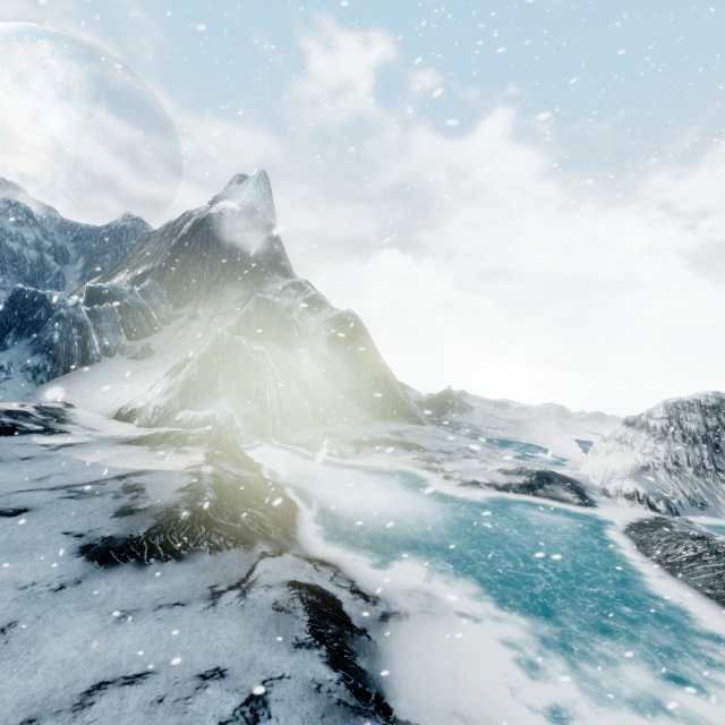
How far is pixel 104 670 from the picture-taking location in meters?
4.21

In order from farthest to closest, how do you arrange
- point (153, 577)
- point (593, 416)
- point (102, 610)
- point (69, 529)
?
point (593, 416)
point (69, 529)
point (153, 577)
point (102, 610)

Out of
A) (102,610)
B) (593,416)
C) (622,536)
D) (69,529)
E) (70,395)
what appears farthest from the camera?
(593,416)

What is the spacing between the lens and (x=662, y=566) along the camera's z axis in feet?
29.7

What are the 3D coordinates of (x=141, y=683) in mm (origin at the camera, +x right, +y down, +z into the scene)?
(-2451, 3554, 4012)

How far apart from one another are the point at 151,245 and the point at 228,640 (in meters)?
51.1

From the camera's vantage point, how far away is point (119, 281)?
38344 millimetres

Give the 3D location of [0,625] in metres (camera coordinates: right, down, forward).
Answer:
(-4.67, 3.40, 4.68)

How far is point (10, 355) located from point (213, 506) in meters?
23.9

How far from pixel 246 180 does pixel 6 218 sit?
138 ft

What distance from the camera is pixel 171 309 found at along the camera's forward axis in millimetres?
37812

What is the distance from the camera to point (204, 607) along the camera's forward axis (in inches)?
217

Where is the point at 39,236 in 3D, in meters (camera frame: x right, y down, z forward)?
(-56.07, -21.90, 62.84)

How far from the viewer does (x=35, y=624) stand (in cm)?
481

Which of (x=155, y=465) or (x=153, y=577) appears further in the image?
(x=155, y=465)

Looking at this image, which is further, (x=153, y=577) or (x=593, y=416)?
(x=593, y=416)

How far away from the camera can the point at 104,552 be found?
6500mm

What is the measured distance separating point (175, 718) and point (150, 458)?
33.3 ft

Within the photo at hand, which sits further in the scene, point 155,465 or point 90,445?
point 90,445

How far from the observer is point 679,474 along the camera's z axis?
16.0m

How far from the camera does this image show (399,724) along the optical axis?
163 inches

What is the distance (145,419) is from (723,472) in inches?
1066

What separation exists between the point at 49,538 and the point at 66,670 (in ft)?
11.5
